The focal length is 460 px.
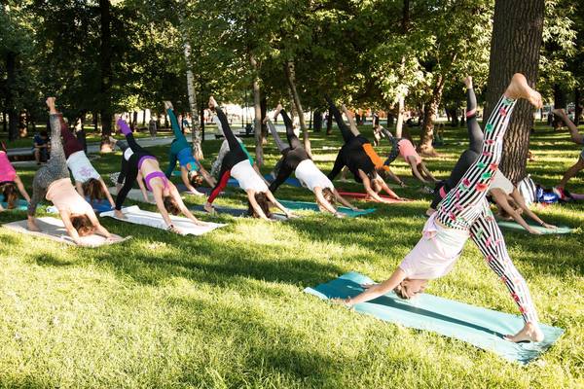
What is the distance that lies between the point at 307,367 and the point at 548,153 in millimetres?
18068

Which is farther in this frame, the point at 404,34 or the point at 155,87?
the point at 155,87

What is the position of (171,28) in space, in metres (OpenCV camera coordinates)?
(-6.02, -8.32, 22.97)

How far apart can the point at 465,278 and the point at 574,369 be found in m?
1.85

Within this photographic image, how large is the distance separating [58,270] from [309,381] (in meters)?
3.72

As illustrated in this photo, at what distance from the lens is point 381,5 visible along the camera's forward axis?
46.1 feet

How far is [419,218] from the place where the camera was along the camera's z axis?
8.02 meters

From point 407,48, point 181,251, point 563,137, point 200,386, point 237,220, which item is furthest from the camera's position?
point 563,137

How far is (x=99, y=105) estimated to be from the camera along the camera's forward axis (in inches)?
787

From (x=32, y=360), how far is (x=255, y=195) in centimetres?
501

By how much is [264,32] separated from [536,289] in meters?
10.2

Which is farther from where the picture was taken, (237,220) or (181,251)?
(237,220)

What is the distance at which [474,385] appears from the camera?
313 cm

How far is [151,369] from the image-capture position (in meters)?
3.37

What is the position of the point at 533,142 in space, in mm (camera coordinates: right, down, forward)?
(12500, -2691, 23688)

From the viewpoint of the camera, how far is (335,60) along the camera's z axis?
15453 mm

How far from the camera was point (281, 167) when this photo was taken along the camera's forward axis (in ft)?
28.9

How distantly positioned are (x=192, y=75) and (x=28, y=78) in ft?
69.3

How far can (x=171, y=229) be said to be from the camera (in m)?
7.37

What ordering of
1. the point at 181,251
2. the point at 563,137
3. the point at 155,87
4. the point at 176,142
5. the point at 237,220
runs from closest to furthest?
the point at 181,251, the point at 237,220, the point at 176,142, the point at 155,87, the point at 563,137

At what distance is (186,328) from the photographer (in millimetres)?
4012

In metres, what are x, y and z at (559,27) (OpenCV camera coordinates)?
(10.54, -6.58, 18.08)

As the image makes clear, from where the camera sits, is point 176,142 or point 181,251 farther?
point 176,142
